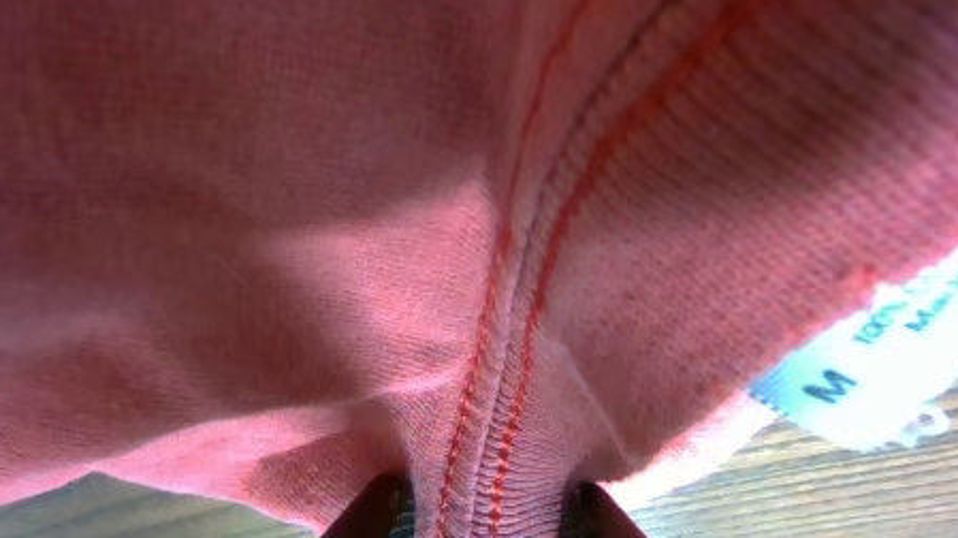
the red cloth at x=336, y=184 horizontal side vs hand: left
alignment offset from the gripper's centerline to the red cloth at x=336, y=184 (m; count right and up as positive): [-0.021, 0.040]
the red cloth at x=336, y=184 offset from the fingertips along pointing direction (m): 0.019
